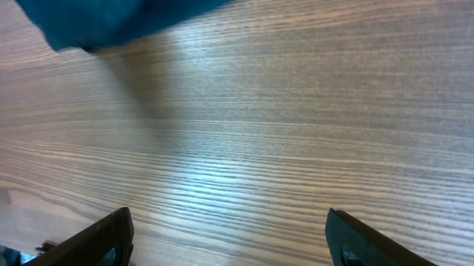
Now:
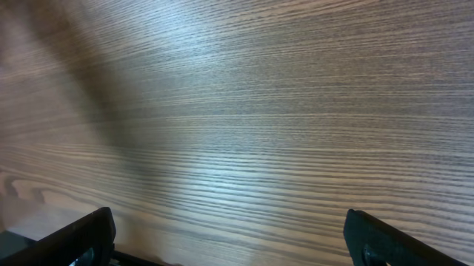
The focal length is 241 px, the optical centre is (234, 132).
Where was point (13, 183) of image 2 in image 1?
out of view
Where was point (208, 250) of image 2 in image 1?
[185, 255]
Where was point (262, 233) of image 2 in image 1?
[239, 238]
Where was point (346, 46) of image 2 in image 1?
[327, 61]
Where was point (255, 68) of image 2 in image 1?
[239, 76]
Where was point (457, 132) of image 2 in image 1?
[423, 147]
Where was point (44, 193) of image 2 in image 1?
[12, 193]
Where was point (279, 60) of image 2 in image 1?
[263, 70]
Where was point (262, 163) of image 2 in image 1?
[242, 170]
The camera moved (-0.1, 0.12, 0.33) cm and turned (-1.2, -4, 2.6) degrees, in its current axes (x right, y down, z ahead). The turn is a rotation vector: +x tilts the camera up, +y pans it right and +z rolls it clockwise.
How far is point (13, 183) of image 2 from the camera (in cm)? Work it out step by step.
In image 1: out of view, so can't triangulate
Depth by eye ≈ 57.5 cm
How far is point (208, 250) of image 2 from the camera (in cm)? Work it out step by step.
In image 1: (185, 255)
Lens distortion: small
Corrected for the turn = (185, 255) rotated by (1.2, 4, -2.6) degrees = (208, 249)
Shift in y = 249 − 250 = -1 px, too small to triangulate
Depth by eye ≈ 35.4 cm
